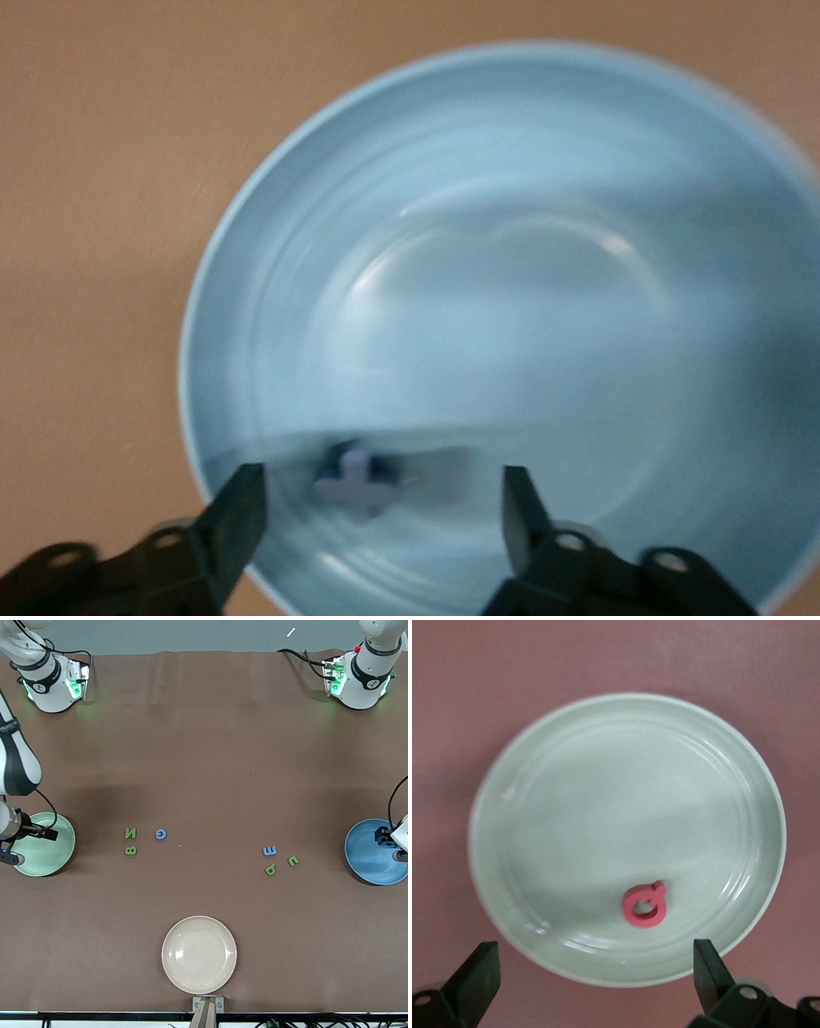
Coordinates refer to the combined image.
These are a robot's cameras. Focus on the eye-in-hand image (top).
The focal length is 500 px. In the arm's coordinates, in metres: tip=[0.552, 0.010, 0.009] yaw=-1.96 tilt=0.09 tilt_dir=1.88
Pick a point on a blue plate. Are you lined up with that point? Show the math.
Blue plate: pixel (514, 231)
Going straight down, the gripper lands at: (385, 494)
Error right in the picture ≈ 0.043 m
Error up in the picture ≈ 0.087 m
Picture right, in the arm's axes = (cos(yaw), sin(yaw)) = (cos(-1.96), sin(-1.96)) = (-0.379, -0.925)
Picture up, in the arm's axes = (-sin(yaw), cos(yaw)) = (0.925, -0.379)
Move = error right * picture right + error up * picture up = 0.043 * (-0.379, -0.925) + 0.087 * (0.925, -0.379) = (0.064, -0.073) m
Goal = tip + move = (0.552, 0.010) + (0.064, -0.073) = (0.616, -0.063) m
Distance to move = sqrt(0.064^2 + (-0.073)^2) = 0.097 m
Lined up (within 0.02 m)? 0.097 >= 0.02, so no
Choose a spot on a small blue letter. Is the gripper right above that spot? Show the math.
Small blue letter: pixel (359, 472)
Going straight down, the gripper lands at: (385, 494)
Error right in the picture ≈ -0.009 m
Error up in the picture ≈ 0.008 m
Picture right, in the arm's axes = (cos(yaw), sin(yaw)) = (cos(-1.96), sin(-1.96)) = (-0.379, -0.925)
Picture up, in the arm's axes = (-sin(yaw), cos(yaw)) = (0.925, -0.379)
Move = error right * picture right + error up * picture up = -0.009 * (-0.379, -0.925) + 0.008 * (0.925, -0.379) = (0.011, 0.005) m
Goal = tip + move = (0.552, 0.010) + (0.011, 0.005) = (0.563, 0.015) m
Distance to move = sqrt(0.011^2 + 0.005^2) = 0.012 m
Lined up (within 0.02 m)? 0.012 < 0.02, so yes
